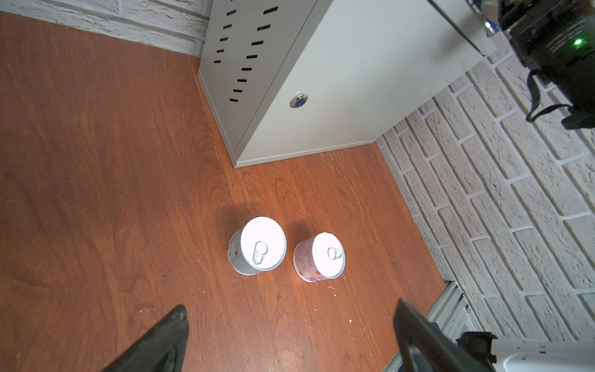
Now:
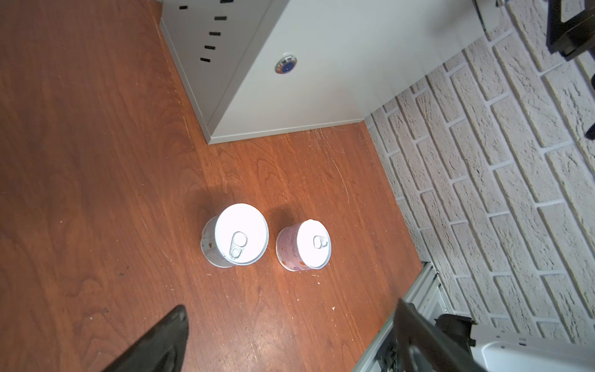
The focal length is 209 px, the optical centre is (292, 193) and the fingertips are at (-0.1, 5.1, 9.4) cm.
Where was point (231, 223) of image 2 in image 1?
[253, 233]
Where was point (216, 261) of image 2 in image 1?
[240, 267]
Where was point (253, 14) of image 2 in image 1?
[273, 66]
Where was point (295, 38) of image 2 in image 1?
[309, 78]
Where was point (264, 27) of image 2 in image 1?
[281, 75]
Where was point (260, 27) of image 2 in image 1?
[278, 75]
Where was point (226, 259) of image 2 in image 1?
[249, 265]
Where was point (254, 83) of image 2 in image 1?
[272, 117]
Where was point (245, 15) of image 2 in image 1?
[266, 65]
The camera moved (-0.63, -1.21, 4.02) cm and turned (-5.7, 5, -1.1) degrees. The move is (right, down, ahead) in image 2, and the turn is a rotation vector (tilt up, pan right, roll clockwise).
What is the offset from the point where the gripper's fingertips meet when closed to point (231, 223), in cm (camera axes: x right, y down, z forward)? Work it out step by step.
Same point in image 1: (253, 233)
Lens distortion: small
Without the rotation = (253, 233) rotated by (5.7, -5, 1.1) degrees = (234, 211)
Parallax in y = 211 - 223 = -12 px
Pixels from centre = 211 - 193 = 18 px
Depth = (focal length · move down - pixels from centre · move ahead) / parallax = (209 · (-1.21) - 18 · 4.02) / (-12) = (-252.89 - 72.36) / (-12) = -325.25 / (-12) = 27.1 cm
Right of the camera ≈ -7.9 cm
Down from the camera ≈ 3.6 cm
Offset = (right, down, depth) - fingertips = (-7.9, 3.6, 27.1) - (-0.1, 5.1, 9.4) = (-7.8, -1.5, 17.7) cm
Between the fingers? no
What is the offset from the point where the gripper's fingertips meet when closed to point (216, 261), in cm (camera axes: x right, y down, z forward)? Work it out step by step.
Same point in image 1: (240, 267)
Lens distortion: small, but non-square pixels can throw off triangulation
Depth ≈ 28.1 cm
Right of the camera ≈ -10.2 cm
Down from the camera ≈ 8.4 cm
Offset = (right, down, depth) - fingertips = (-10.2, 8.4, 28.1) - (-0.1, 5.1, 9.4) = (-10.1, 3.3, 18.7) cm
Between the fingers? no
